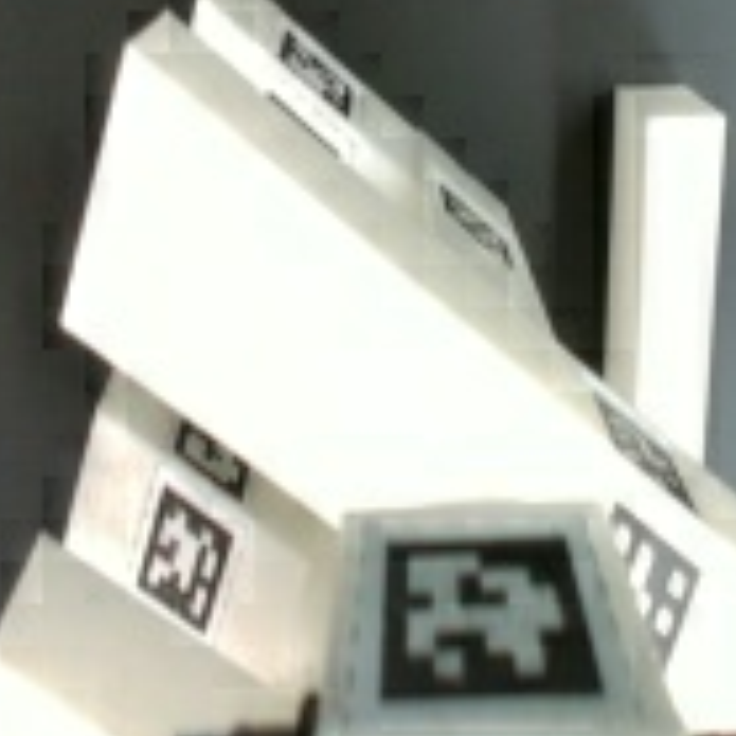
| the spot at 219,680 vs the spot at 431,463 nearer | spot at 431,463 |
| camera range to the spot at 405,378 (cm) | 15.1 |
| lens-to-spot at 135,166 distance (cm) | 14.1 |
